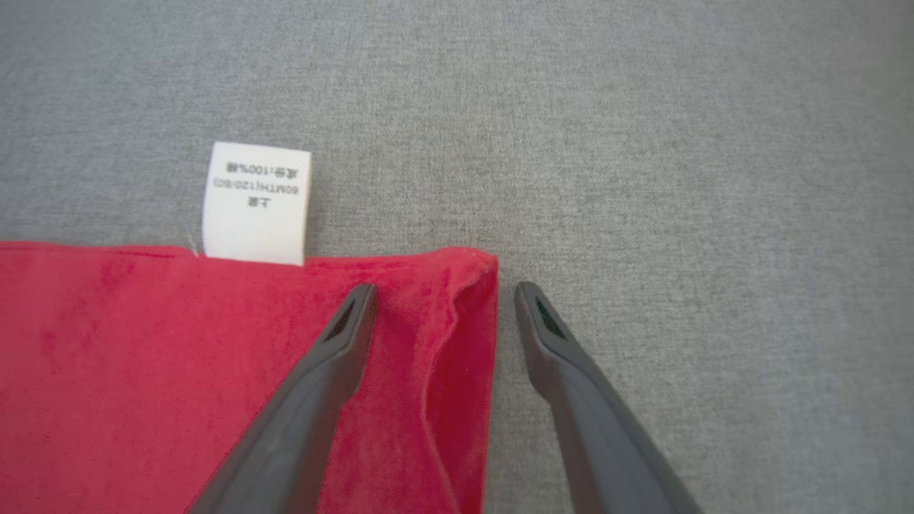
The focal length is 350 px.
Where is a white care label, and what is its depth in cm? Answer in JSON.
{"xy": [258, 183], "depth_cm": 9.8}
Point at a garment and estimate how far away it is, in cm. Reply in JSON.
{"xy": [157, 336], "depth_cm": 10.2}
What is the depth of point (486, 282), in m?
0.105
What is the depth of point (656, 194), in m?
0.113
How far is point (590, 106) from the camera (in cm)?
12.2
